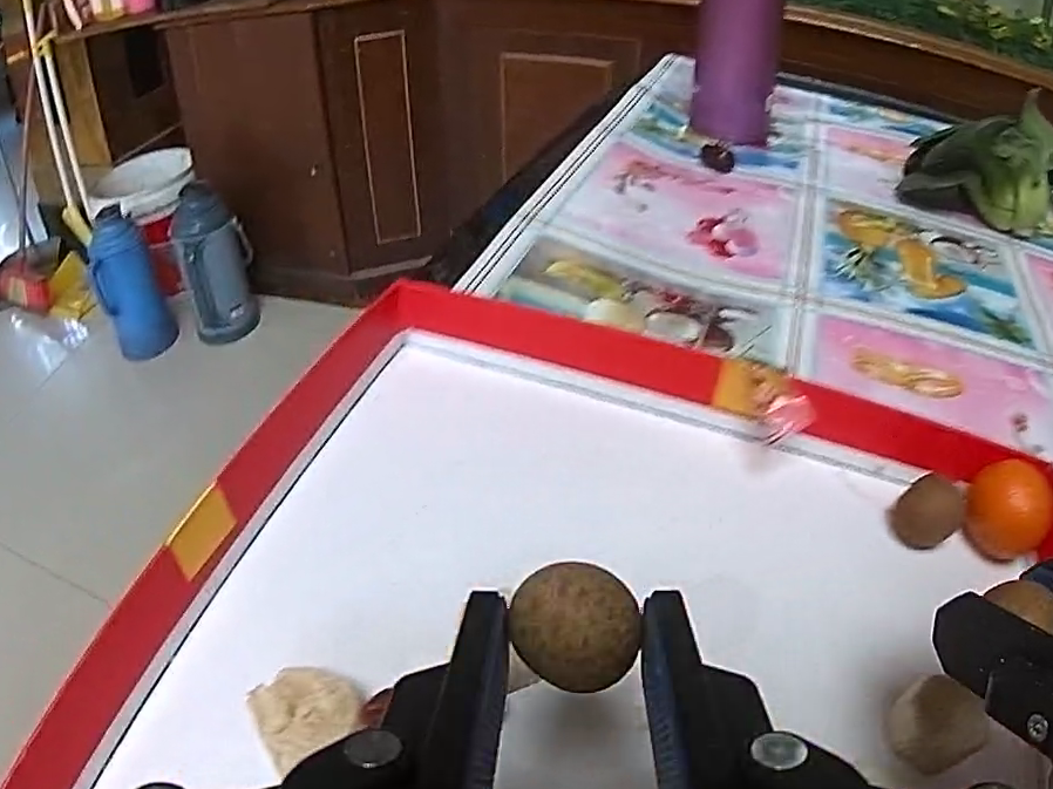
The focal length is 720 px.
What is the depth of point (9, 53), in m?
1.347
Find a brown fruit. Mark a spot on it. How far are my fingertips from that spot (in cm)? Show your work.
Where the fingertips would meet: pixel (567, 622), depth ≈ 13.1 cm
Brown fruit: pixel (573, 616), depth ≈ 11.1 cm
Ahead = object depth - fingertip depth = 11.1 - 13.1 = -2.0 cm
Right of the fingertips ≈ 0.1 cm
Down from the fingertips ≈ -0.6 cm
Total distance = √(ahead² + right² + down²) = √((-2.0)² + 0.1² + (-0.6)²) = 2.1 cm
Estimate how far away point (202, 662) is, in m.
0.177
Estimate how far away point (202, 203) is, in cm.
135.2
